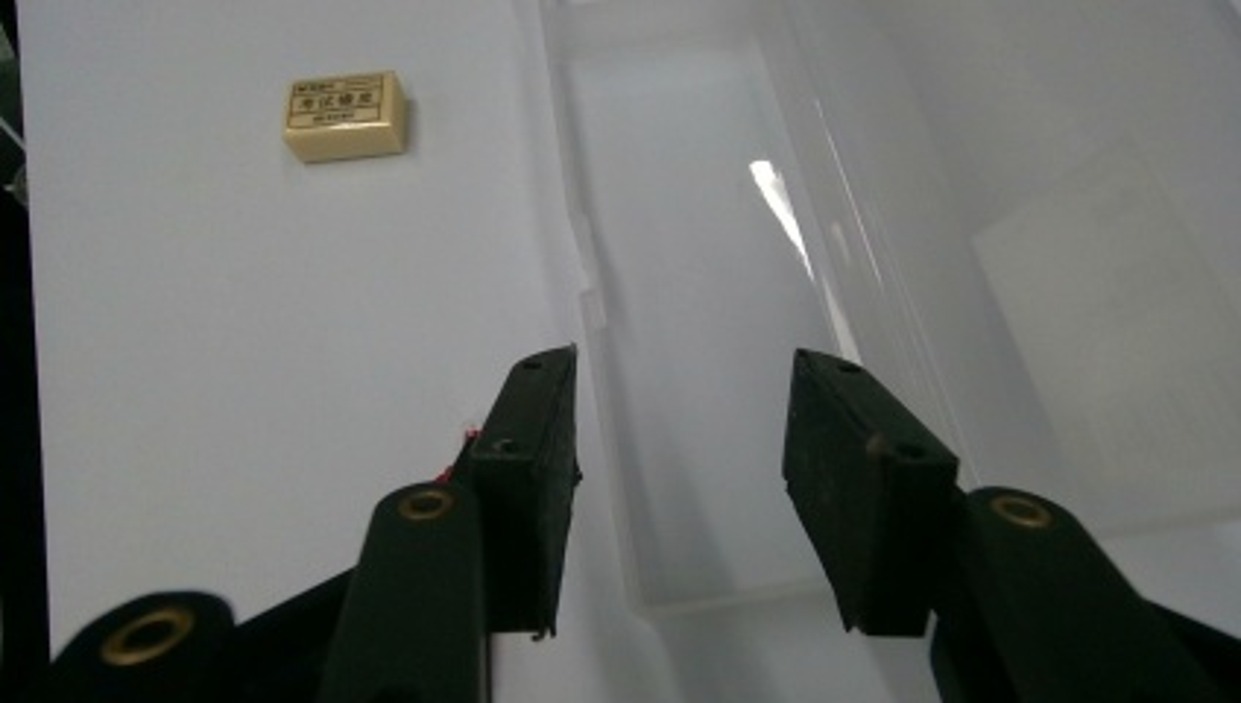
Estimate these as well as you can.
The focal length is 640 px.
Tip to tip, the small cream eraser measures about 3.4 centimetres.
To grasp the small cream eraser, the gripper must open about 2.4 centimetres.
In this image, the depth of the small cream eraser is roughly 18.5 centimetres.
